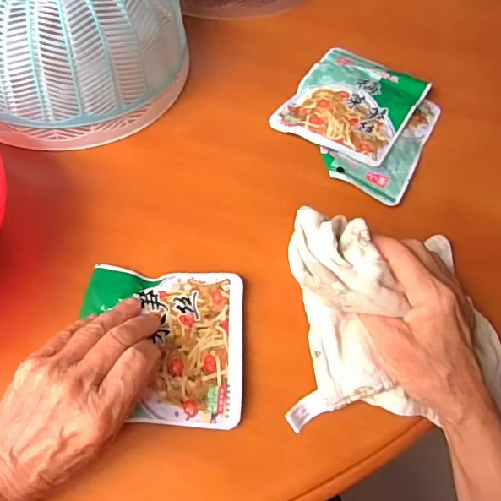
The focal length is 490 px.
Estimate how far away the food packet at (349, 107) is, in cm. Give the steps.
Opposite edges: (269, 124), (430, 85)
Physical size ≈ 16.2 cm
Size in the image = sqrt((430 - 269)^2 + (124 - 85)^2) = 166 px
Distance = focal length * physical size / size in the image = 490 * 16.2 / 166 = 47.8 cm
